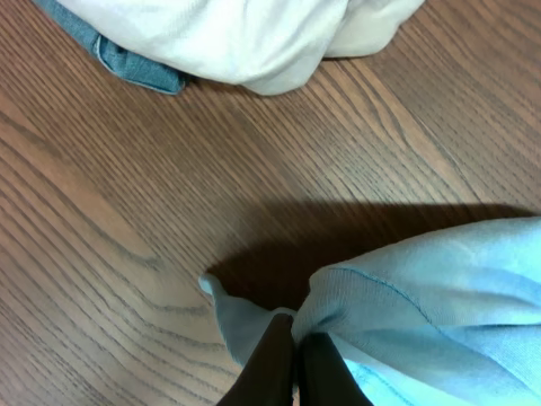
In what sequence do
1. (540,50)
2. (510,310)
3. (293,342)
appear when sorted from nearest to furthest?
(293,342), (510,310), (540,50)

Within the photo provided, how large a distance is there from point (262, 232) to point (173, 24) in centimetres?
11.2

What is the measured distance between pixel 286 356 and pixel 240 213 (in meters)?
0.143

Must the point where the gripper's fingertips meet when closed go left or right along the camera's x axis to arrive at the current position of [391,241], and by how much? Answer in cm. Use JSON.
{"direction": "right", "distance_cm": 6.4}

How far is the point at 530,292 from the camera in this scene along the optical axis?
0.576ft

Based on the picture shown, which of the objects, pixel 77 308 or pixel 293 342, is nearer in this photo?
pixel 293 342

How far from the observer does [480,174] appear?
0.204m

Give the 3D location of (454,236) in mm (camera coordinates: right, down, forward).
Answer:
(89, 16, 170)

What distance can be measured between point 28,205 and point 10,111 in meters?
0.053

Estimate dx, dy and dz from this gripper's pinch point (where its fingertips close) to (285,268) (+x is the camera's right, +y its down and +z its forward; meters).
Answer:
(0.003, 0.004, 0.115)

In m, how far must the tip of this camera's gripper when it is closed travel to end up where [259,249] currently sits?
0.116

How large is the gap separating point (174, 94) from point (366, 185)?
12.0 cm

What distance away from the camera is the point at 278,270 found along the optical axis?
0.210 meters

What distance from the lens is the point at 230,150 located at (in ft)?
0.685

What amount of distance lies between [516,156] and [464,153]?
31mm

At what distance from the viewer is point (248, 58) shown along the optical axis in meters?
0.157

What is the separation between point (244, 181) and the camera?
0.687ft

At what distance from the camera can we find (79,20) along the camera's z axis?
0.180 metres

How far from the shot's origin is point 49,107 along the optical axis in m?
0.212

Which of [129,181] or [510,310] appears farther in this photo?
[129,181]

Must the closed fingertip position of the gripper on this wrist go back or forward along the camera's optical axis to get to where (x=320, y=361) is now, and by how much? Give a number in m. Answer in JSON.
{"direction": "back", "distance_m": 0.028}

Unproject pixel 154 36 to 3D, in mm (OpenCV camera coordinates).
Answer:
(-47, -69, 154)

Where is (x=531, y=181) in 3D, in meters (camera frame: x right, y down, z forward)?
(0.154, -0.013, 0.203)

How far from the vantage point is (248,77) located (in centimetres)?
16.2

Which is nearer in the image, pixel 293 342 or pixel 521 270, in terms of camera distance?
pixel 293 342

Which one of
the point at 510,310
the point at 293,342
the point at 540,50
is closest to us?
the point at 293,342

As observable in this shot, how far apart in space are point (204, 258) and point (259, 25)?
125 millimetres
